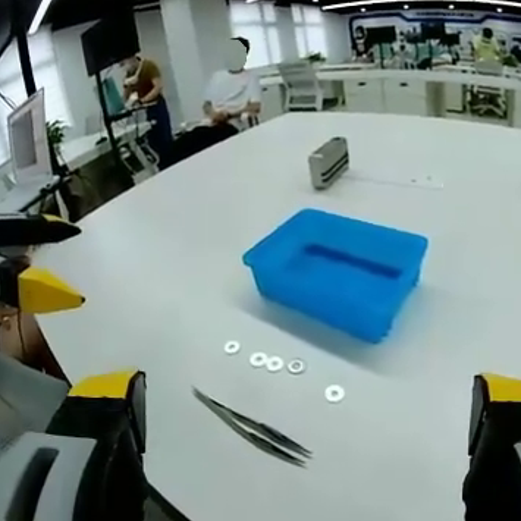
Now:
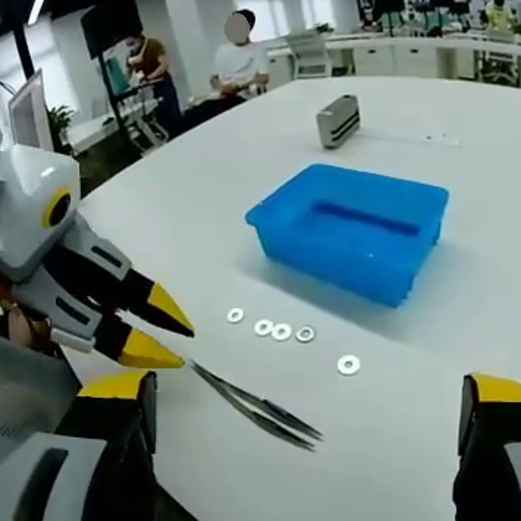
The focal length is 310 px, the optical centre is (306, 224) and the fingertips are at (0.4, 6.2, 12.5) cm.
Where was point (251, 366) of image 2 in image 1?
[247, 393]
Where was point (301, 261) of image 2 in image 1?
[292, 300]
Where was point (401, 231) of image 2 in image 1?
[384, 274]
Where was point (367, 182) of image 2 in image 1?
[354, 229]
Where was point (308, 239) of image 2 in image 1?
[299, 280]
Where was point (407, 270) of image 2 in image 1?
[387, 311]
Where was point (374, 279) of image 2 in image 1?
[358, 318]
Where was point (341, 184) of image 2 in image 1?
[330, 229]
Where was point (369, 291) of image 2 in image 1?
[352, 328]
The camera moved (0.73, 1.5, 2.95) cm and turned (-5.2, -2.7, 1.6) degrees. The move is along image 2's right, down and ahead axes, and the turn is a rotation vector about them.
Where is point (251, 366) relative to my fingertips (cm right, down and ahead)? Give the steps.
Same point in image 1: (247, 393)
Lens distortion: too large to triangulate
Estimated depth ≈ 22.1 cm
Right of the camera ≈ -4.3 cm
Down from the camera ≈ 11.1 cm
From the fingertips = (right, down, depth) - fingertips = (-4.3, 11.1, 22.1) - (0.4, 6.2, 12.5) = (-4.7, 4.9, 9.6) cm
Would the fingertips close on that exact spot? no
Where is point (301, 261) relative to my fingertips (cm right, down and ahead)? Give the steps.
Same point in image 1: (292, 300)
Lens distortion: too large to triangulate
Estimated depth ≈ 28.4 cm
Right of the camera = (x - centre x) · depth / focal length = (301 - 306) · 28.4 / 310 = -0.5 cm
Down from the camera = (y - centre y) · depth / focal length = (261 - 224) · 28.4 / 310 = 3.4 cm
From the fingertips = (right, down, depth) - fingertips = (-0.5, 3.4, 28.4) - (0.4, 6.2, 12.5) = (-0.9, -2.8, 15.9) cm
Would the fingertips close on that exact spot? no
